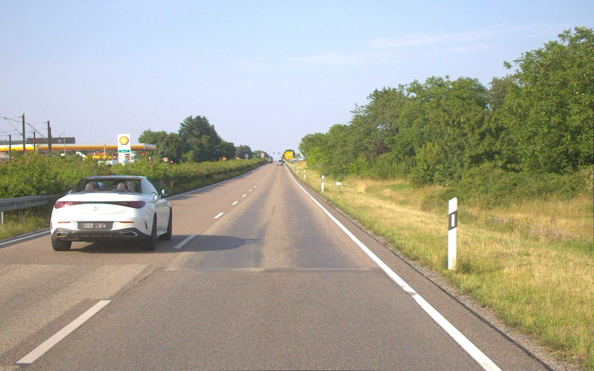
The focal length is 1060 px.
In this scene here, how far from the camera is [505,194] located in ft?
167

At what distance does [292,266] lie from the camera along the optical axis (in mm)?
16912

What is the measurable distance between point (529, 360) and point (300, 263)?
8.71 m

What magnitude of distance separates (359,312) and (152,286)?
11.5 feet

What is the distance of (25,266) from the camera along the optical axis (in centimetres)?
1654

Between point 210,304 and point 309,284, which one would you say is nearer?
point 210,304

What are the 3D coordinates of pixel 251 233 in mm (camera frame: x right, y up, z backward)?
(-1013, -1219, -24979)

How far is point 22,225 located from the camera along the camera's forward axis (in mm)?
26399

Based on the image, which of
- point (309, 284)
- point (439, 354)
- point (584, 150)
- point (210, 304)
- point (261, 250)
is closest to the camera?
point (439, 354)

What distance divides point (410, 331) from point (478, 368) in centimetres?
175

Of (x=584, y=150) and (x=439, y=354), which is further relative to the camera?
(x=584, y=150)

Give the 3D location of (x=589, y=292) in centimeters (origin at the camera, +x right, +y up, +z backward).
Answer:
(377, -140, -1357)

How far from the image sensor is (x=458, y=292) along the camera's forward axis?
13.9 metres

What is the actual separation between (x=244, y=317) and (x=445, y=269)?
5795 mm

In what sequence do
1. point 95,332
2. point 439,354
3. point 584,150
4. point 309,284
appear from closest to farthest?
1. point 439,354
2. point 95,332
3. point 309,284
4. point 584,150

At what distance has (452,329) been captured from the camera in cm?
1022

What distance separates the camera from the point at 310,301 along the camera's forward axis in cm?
1221

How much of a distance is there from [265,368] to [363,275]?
7178mm

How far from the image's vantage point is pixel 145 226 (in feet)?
58.1

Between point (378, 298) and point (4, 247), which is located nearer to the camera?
point (378, 298)

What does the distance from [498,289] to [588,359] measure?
4602 millimetres

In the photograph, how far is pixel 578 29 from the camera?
67.2 meters

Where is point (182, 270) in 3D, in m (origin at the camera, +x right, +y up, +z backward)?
(-1.69, -1.32, -15.95)
